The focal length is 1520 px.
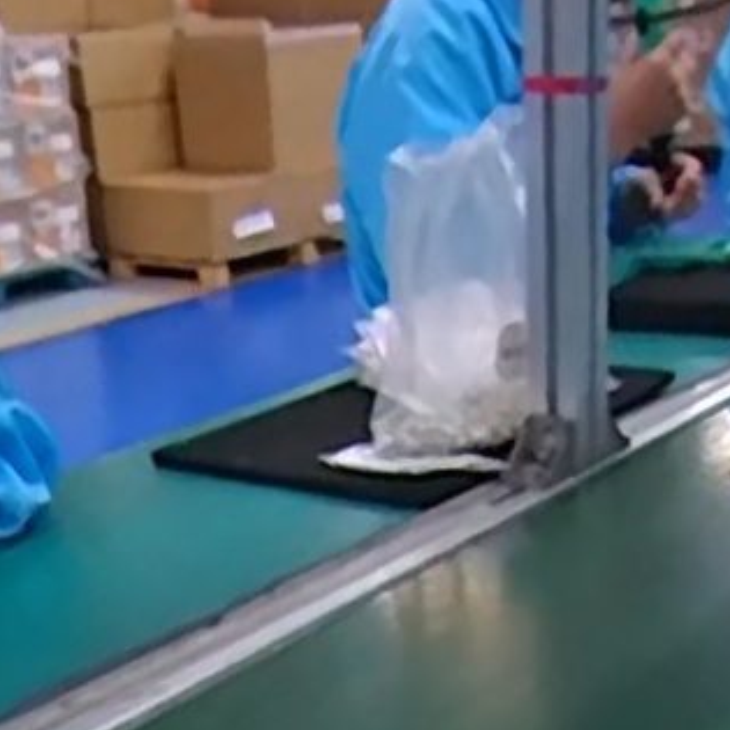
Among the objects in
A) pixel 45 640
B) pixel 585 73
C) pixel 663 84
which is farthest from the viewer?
pixel 663 84

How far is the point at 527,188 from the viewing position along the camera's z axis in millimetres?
1032

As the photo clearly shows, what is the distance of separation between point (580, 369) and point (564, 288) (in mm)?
57

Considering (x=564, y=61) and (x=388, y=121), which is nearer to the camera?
(x=564, y=61)

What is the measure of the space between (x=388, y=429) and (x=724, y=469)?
0.776 feet

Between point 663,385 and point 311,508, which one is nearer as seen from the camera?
point 311,508

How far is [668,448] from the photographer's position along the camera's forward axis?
1079 mm

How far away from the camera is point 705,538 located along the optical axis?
3.414 ft

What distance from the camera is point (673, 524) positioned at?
3.551 ft

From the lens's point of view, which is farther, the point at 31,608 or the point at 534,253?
the point at 534,253

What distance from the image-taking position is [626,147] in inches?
65.37

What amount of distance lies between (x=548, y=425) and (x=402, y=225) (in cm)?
16.9

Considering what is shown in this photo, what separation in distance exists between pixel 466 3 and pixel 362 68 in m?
0.155

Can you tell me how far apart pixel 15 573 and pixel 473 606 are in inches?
12.38

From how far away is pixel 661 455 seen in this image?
1081mm

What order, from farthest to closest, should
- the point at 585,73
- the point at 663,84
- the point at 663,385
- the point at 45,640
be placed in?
the point at 663,84 → the point at 663,385 → the point at 585,73 → the point at 45,640

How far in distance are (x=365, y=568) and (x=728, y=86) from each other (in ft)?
6.698

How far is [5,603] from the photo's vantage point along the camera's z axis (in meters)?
0.895

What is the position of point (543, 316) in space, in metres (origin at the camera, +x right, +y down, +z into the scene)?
(0.122, -0.033, 1.049)

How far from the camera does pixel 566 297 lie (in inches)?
40.87

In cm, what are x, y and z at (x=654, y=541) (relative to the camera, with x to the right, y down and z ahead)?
(20.7, 12.6, 108.1)

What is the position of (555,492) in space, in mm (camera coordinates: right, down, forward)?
(128, 86, 1024)

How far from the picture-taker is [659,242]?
5.316 ft
